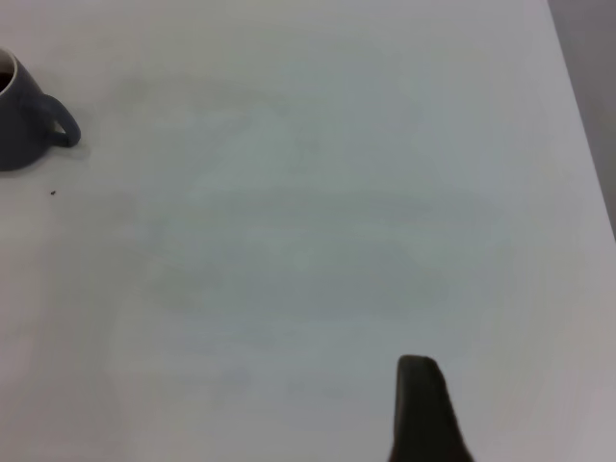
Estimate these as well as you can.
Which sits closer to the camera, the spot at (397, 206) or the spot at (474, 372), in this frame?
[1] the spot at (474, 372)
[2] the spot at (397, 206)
[1] the spot at (474, 372)
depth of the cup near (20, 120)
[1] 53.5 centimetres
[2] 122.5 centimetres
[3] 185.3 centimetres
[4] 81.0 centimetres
[1] 53.5 centimetres
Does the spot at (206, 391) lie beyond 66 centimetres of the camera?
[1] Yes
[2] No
[2] No
